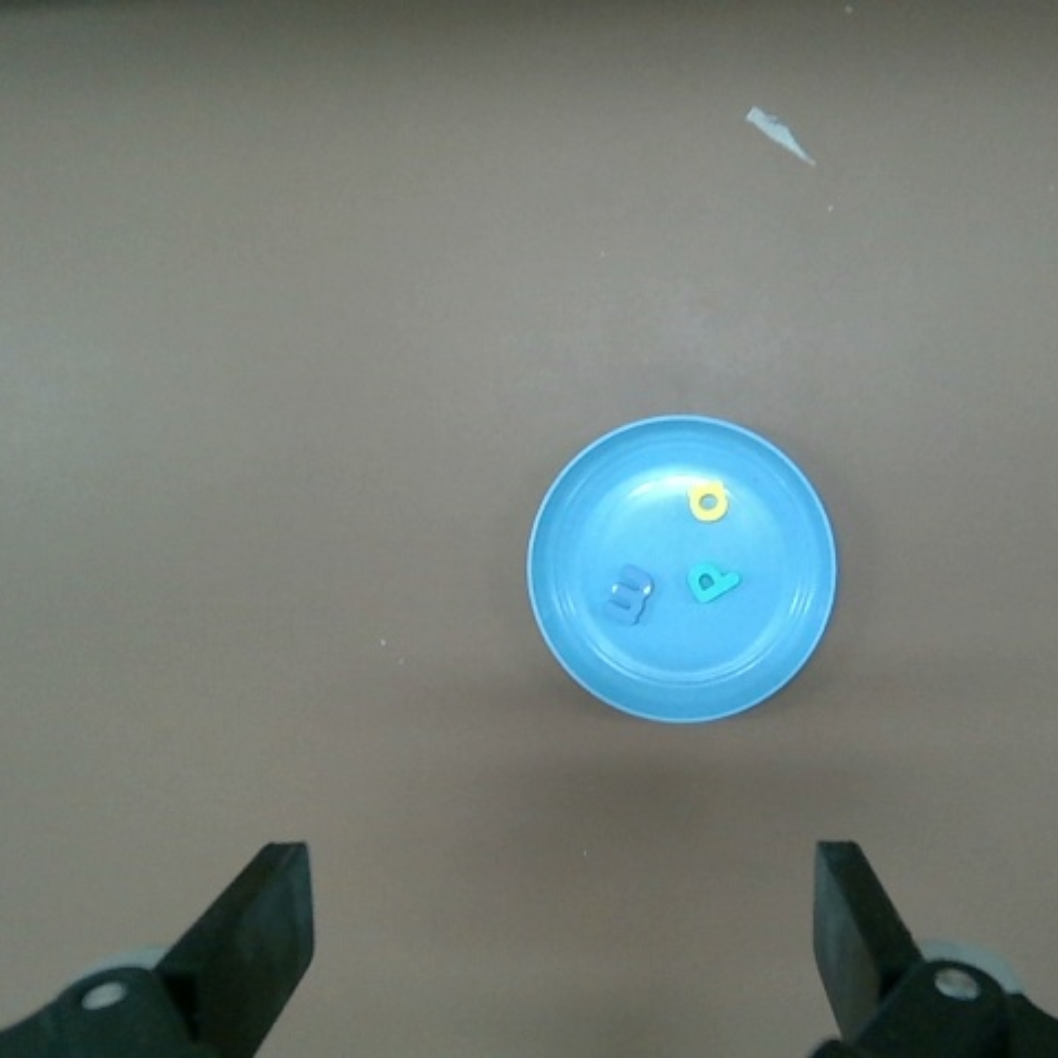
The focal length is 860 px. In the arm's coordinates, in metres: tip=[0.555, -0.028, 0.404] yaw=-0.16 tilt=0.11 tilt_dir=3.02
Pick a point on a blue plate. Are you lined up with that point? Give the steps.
Blue plate: pixel (684, 567)
Going straight down, the gripper lands at: (672, 576)
Error right in the picture: about 0.008 m
Error up in the picture: about 0.005 m
Picture right, in the arm's axes = (cos(yaw), sin(yaw)) = (cos(-0.16), sin(-0.16)) = (0.987, -0.159)
Picture up, in the arm's axes = (-sin(yaw), cos(yaw)) = (0.159, 0.987)
Move = error right * picture right + error up * picture up = 0.008 * (0.987, -0.159) + 0.005 * (0.159, 0.987) = (0.009, 0.004) m
New position = tip + move = (0.555, -0.028) + (0.009, 0.004) = (0.564, -0.024) m
Distance to move = sqrt(0.009^2 + 0.004^2) = 0.010 m
Lined up (within 0.02 m)? 0.010 < 0.02, so yes
